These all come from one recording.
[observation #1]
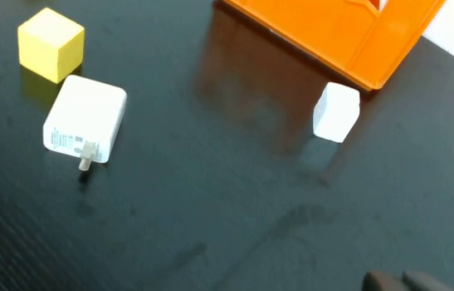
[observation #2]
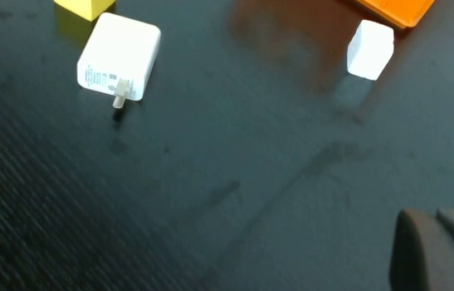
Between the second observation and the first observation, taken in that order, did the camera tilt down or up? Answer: up
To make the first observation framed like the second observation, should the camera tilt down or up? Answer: down
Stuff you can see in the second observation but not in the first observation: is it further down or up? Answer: down
